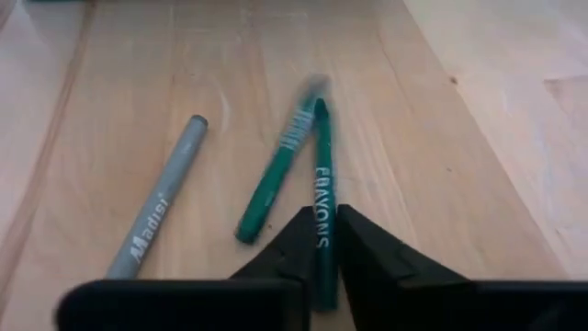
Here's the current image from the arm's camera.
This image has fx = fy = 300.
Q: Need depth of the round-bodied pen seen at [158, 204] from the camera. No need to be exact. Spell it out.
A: Ninety-one millimetres.
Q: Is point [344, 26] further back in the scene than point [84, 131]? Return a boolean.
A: True
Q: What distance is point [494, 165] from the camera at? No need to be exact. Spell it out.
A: One hundred seven millimetres.
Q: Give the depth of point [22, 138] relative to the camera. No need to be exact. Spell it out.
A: One hundred one millimetres.
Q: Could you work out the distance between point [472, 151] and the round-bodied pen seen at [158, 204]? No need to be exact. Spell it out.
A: One hundred ten millimetres.
